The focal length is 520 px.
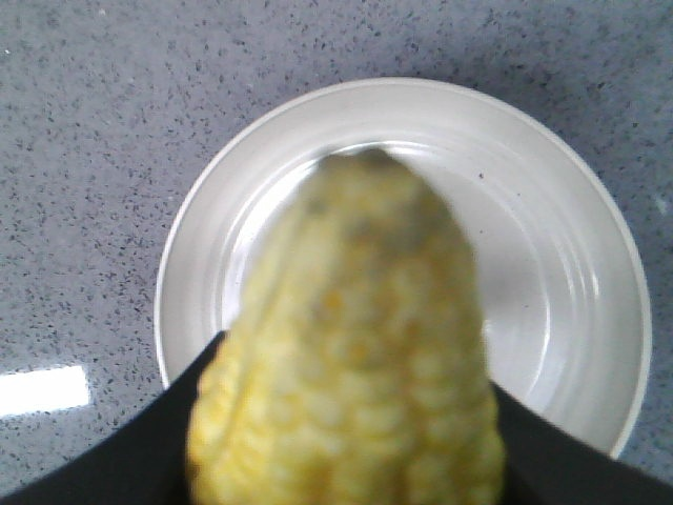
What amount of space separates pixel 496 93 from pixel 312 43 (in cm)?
8.7

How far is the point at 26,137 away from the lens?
0.28 metres

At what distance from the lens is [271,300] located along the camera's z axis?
0.07m

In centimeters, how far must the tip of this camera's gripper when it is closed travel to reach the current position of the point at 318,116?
12.6

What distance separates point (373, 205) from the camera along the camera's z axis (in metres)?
0.07

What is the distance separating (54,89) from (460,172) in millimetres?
210

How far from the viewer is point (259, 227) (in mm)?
236

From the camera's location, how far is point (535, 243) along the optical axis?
216 millimetres

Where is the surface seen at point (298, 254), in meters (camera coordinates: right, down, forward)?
(-0.004, 0.004, 0.072)

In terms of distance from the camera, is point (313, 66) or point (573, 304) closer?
point (573, 304)

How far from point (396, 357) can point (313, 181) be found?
0.03 meters

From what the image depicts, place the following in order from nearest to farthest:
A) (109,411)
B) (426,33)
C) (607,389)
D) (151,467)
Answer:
(151,467)
(607,389)
(426,33)
(109,411)

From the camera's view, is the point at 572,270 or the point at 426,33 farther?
the point at 426,33

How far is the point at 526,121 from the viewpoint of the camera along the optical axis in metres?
0.20

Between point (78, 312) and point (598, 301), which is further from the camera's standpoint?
point (78, 312)

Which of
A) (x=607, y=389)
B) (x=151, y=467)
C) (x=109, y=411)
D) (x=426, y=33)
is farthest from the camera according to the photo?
(x=109, y=411)

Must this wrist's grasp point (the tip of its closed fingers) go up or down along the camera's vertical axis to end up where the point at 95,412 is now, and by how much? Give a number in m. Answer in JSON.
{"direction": "down", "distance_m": 0.064}

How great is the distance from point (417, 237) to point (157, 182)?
21.2cm

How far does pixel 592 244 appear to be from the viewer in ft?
0.67

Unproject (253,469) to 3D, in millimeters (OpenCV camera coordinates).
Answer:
(-10, 34, 73)

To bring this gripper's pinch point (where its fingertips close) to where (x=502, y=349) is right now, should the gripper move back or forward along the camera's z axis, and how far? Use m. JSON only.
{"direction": "forward", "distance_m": 0.100}

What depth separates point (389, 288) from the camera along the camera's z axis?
7.0cm

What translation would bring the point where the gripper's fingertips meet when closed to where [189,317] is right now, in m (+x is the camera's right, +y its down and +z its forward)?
(-0.061, 0.010, 0.113)

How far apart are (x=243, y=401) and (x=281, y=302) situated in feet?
0.07

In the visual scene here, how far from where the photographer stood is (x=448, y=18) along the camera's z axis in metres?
0.23

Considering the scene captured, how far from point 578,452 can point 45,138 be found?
0.925 feet

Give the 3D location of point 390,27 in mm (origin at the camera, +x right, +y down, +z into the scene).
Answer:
(30, -91, 237)
